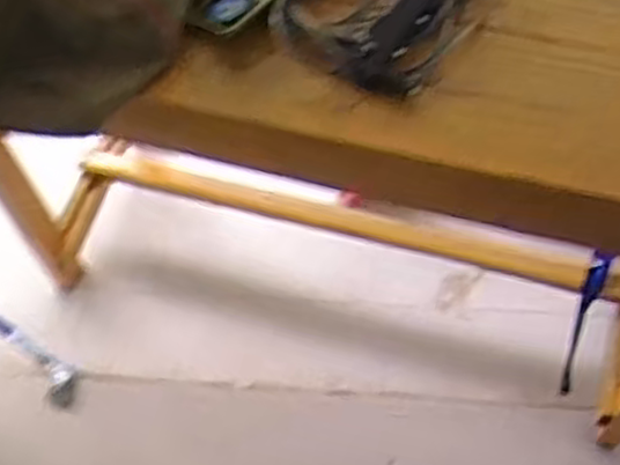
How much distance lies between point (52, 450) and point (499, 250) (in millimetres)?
833

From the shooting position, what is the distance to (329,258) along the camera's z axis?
1.541 meters

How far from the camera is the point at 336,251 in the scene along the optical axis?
1.528 metres

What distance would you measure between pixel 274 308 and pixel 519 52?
2.704ft

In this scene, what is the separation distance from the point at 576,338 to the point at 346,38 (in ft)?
2.495

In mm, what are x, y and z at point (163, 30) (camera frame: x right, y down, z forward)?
(-164, -227, 928)

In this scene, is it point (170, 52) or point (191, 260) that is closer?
point (170, 52)

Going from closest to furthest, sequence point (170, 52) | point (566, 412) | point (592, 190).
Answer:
point (592, 190) < point (170, 52) < point (566, 412)

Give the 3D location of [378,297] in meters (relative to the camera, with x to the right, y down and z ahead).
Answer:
(0.129, 0.122, 1.580)

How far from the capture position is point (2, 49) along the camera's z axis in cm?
86.6

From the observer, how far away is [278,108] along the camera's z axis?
891mm

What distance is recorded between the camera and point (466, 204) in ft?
3.035

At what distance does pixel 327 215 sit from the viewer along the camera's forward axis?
1.478 m

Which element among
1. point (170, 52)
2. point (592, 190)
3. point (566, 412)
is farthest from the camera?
point (566, 412)

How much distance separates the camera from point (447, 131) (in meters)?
0.871

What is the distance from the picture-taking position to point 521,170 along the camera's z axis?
0.848m

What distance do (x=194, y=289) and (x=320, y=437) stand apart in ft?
1.205

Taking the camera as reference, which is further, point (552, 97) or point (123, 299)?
point (123, 299)

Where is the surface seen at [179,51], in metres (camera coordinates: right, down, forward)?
(-0.148, -0.206, 0.941)

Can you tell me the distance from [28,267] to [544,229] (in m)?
1.024

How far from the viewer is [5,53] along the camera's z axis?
86.9cm

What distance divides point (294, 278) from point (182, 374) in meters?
0.268

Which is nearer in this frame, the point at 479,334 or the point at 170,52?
the point at 170,52
